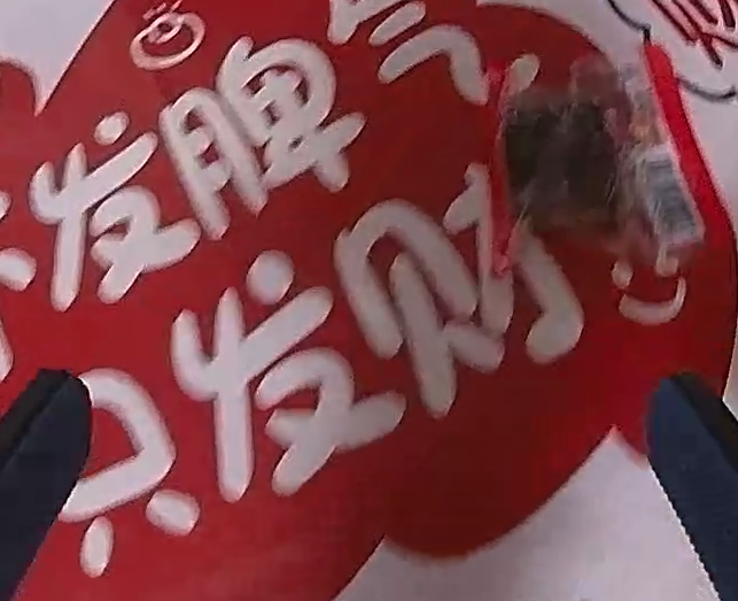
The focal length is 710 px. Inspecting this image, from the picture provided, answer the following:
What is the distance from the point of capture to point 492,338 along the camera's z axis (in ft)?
0.753

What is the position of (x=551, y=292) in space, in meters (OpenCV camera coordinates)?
(0.060, -0.002, 0.230)

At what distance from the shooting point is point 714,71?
0.239 m

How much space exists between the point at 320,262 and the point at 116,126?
10.8 centimetres

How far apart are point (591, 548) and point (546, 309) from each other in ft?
0.263

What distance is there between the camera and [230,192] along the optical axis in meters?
0.257

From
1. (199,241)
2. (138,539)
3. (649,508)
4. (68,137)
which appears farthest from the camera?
(68,137)

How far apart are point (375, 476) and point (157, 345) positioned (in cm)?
9.0

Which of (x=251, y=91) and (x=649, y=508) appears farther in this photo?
(x=251, y=91)

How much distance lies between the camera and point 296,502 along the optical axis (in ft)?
0.738

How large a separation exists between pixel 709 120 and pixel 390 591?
19.8cm

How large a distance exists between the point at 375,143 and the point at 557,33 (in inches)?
3.30

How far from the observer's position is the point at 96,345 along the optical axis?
25.0cm

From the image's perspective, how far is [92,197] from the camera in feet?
0.874

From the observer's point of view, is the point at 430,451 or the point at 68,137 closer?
the point at 430,451

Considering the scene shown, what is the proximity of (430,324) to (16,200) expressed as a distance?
180mm

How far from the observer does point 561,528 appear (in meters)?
0.210

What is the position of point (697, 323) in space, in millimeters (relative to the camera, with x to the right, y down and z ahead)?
(109, 11, 219)

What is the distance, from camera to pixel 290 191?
254mm

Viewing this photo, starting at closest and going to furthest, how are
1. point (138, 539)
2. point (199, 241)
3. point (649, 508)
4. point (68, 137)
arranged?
point (649, 508) < point (138, 539) < point (199, 241) < point (68, 137)

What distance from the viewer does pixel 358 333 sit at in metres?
0.237

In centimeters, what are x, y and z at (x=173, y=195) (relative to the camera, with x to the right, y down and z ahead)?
(-7.4, -3.9, 26.0)

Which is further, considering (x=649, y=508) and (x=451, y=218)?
(x=451, y=218)
